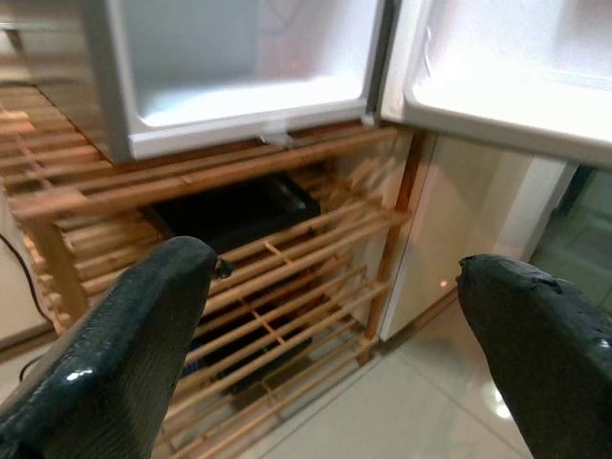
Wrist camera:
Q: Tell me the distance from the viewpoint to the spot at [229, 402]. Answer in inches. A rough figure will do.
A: Around 31 inches.
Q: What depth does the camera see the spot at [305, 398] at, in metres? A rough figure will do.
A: It's 0.83 metres away.
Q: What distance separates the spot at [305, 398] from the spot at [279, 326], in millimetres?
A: Roughly 208 millimetres in a straight line.
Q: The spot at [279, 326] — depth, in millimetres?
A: Depth: 737 millimetres.
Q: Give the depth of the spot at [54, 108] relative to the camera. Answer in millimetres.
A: 530 millimetres.
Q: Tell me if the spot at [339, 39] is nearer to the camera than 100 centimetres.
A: yes
